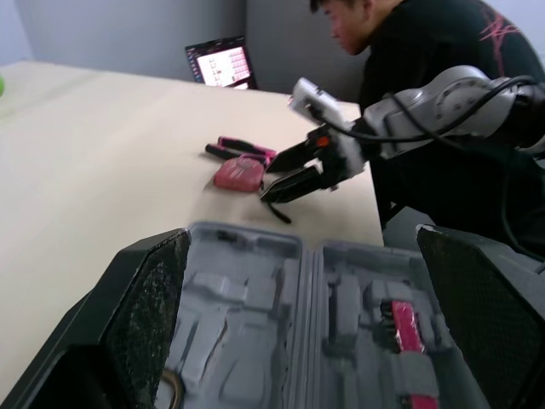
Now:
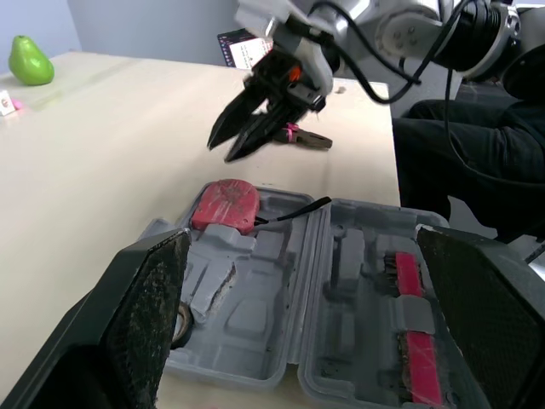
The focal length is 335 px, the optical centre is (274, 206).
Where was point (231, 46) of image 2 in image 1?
[199, 59]
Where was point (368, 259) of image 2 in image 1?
[364, 307]
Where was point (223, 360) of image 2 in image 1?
out of view
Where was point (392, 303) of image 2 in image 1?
[394, 361]
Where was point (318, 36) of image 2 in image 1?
moved
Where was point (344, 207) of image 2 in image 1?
[336, 249]
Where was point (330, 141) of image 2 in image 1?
hidden
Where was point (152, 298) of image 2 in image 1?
on the gripper
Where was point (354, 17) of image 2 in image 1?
moved
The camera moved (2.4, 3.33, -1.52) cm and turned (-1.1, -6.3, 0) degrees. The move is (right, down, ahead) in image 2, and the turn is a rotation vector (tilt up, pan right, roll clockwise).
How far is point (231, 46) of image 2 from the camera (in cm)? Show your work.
In image 1: (199, 59)
Lens distortion: small
Without the rotation = (199, 59) rotated by (1.1, 6.3, 0) degrees = (236, 54)
Shift in y = 54 - 46 = 8 px, too small to triangulate
Depth: about 92.4 cm
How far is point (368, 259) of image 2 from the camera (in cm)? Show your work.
In image 1: (364, 307)
Lens distortion: small
Without the rotation = (364, 307) rotated by (1.1, 6.3, 0) degrees = (404, 304)
Shift in y = 304 - 259 = 45 px
Pixels from centre = 304 - 206 = 98 px
Depth = (focal length * move down - pixels from centre * move ahead) / shift = (335 * 3.33 - 98 * (-1.52)) / 45 = (1115.55 - (-148.96)) / 45 = 1264.51 / 45 = 28.1 cm
